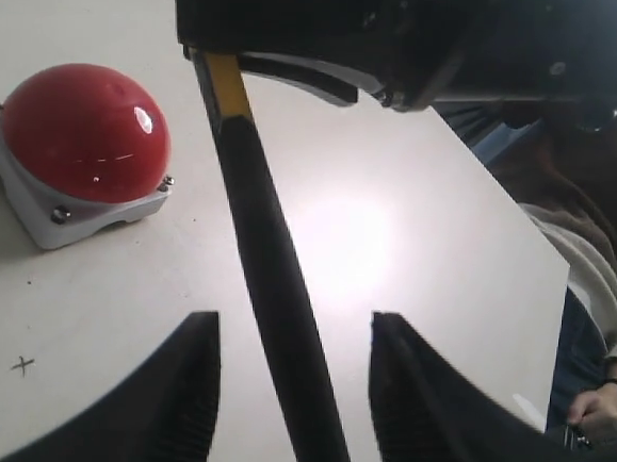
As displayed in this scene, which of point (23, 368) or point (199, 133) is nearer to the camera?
point (23, 368)

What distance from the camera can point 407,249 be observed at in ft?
1.755

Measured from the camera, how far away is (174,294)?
0.322 metres

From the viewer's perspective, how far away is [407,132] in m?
0.708

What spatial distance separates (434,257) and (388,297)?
11.9 centimetres

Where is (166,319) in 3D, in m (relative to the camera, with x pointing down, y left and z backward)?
(0.052, 0.083, -0.309)

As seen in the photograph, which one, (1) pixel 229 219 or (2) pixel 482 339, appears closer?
(1) pixel 229 219

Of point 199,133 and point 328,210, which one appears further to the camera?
point 328,210

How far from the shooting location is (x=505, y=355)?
54.6 centimetres

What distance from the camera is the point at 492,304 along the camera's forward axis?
23.22 inches

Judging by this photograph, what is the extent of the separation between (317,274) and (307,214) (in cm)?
6.1

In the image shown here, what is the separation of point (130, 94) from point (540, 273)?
626 mm

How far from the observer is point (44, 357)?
0.836ft

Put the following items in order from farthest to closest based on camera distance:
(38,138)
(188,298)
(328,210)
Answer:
(328,210) → (188,298) → (38,138)

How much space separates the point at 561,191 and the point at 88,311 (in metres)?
0.962

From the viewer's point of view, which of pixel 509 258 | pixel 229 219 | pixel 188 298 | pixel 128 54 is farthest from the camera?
pixel 509 258

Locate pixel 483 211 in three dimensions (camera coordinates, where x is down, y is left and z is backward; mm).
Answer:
(-27, -238, -725)

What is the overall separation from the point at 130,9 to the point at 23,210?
0.260 m

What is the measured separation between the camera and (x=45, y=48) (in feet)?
1.200

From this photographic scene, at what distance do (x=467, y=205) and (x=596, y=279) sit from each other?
0.318 m

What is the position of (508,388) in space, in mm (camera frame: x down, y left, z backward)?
(149, -190, -514)

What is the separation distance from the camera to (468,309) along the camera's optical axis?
21.59 inches

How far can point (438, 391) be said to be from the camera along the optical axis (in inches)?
3.35
